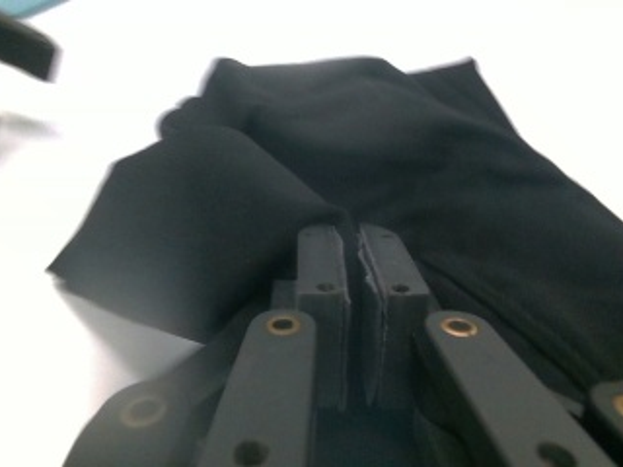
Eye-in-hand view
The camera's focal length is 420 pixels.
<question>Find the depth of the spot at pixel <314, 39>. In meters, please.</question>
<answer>0.276 meters</answer>
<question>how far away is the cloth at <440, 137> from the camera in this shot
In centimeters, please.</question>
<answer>16.5 centimeters</answer>
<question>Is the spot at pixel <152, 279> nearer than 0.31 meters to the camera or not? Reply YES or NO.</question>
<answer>YES</answer>
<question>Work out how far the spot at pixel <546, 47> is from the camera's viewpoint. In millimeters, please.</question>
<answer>253 millimeters</answer>
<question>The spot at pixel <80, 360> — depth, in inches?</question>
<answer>5.9 inches</answer>
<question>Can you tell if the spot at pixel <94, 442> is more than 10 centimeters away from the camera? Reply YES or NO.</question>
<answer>NO</answer>
